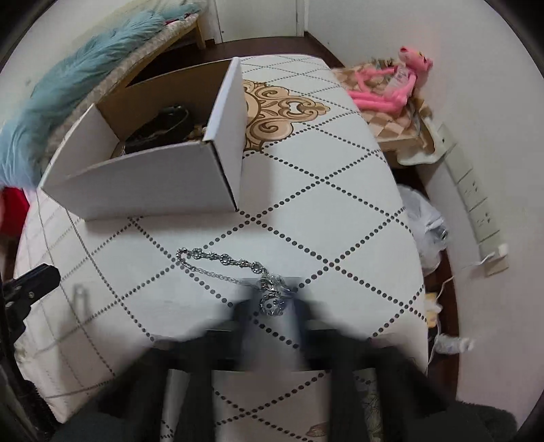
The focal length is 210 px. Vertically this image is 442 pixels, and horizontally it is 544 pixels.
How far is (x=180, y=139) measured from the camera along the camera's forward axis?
0.559ft

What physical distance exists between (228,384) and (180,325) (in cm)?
5.0

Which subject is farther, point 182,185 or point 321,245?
point 321,245

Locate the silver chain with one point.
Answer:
(221,260)

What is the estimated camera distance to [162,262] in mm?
138

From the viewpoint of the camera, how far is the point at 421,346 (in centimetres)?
10.2

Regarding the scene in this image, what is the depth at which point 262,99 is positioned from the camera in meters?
0.211

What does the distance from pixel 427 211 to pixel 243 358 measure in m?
0.555

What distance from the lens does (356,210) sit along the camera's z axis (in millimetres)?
147

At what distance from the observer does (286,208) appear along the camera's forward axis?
15.1cm

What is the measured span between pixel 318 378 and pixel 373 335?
0.145ft

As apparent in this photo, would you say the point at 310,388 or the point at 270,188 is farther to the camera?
the point at 270,188

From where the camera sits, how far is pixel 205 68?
0.139 metres

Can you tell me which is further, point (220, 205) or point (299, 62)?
point (299, 62)

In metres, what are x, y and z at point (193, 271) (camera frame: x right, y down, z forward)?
(-0.052, 0.028, 0.135)

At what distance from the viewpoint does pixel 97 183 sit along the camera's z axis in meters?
0.104

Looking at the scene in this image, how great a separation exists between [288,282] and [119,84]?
36.70 inches

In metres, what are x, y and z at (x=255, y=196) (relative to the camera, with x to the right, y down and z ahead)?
(-0.011, -0.026, 0.156)
